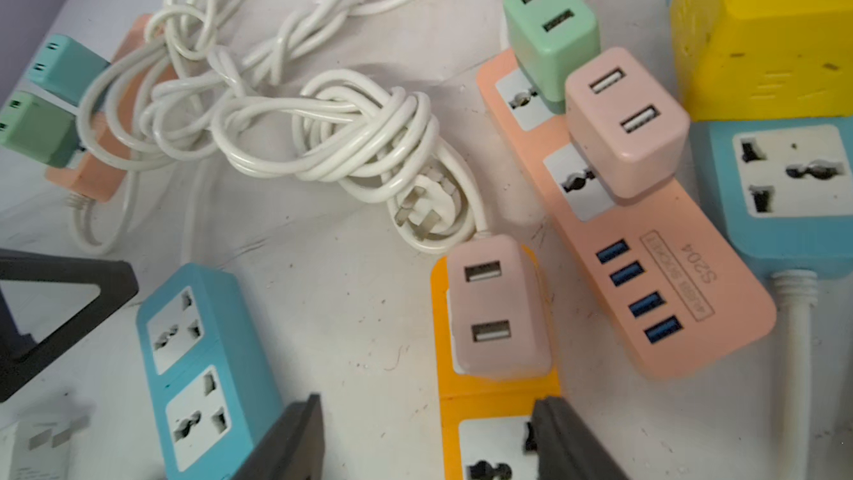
**Approach-axis distance from fingertips to the plug at 627,120, please.**
7.7 cm

**Tell me how to nudge the arm so it's aiming right at the plug at 627,120.**
6.9 cm right, 3.9 cm up

